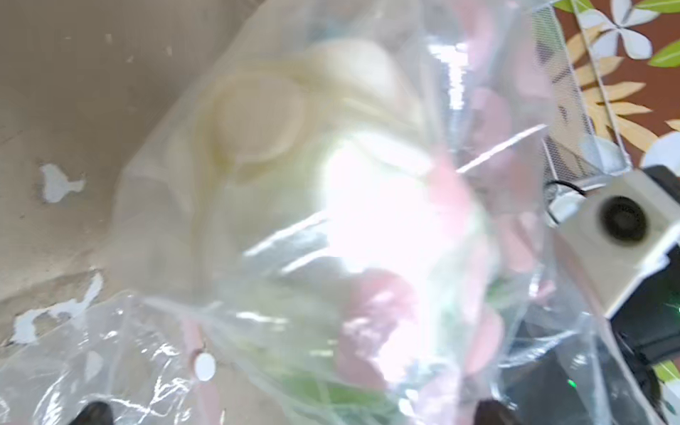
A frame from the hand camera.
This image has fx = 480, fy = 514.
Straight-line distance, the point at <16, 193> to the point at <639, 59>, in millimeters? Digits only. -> 788
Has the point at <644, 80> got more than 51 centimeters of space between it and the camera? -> yes
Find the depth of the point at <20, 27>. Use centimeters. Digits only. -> 24.4
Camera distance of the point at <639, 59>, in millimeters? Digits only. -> 709
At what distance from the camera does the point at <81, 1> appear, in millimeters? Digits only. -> 290
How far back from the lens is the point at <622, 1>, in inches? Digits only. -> 27.8
